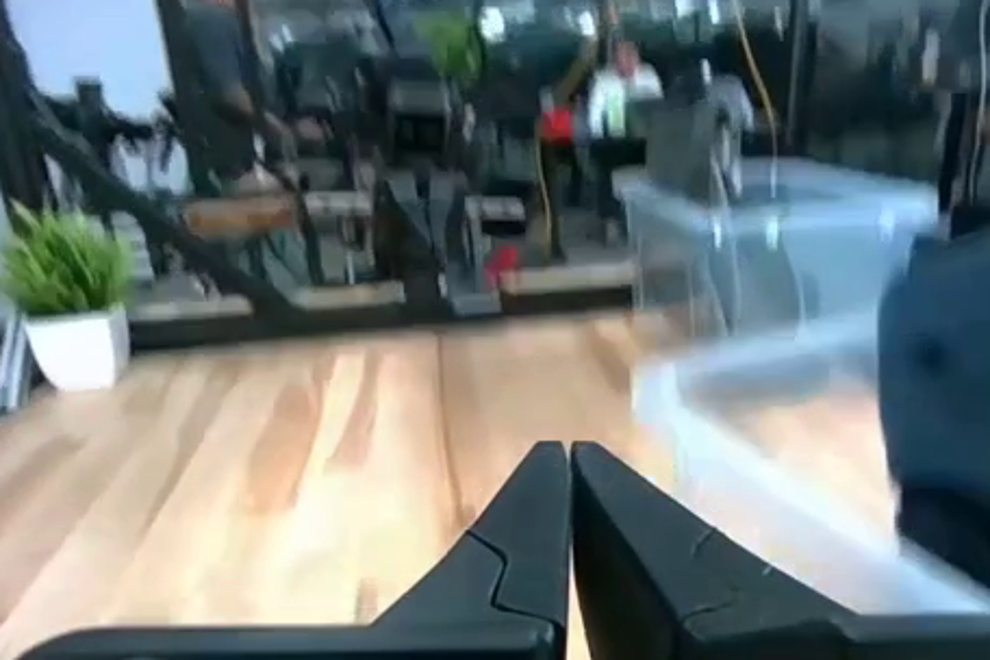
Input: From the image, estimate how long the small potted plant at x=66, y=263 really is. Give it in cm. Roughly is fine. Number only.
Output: 16
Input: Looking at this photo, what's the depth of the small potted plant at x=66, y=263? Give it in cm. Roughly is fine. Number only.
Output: 60
